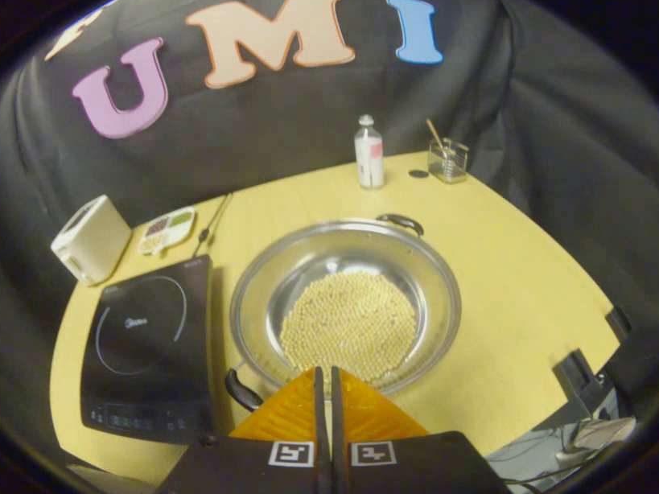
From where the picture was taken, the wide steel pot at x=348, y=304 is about 0.356 m away.
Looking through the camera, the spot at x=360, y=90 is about 0.567 m away.
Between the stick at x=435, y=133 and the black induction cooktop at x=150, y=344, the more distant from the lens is the stick.
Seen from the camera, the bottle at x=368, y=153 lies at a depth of 0.534 m.
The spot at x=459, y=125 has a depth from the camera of 0.692 m.
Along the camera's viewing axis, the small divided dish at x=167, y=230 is 0.572 m out.
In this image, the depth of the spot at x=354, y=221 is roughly 0.384 m.
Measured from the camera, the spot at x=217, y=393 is 0.271 m away.
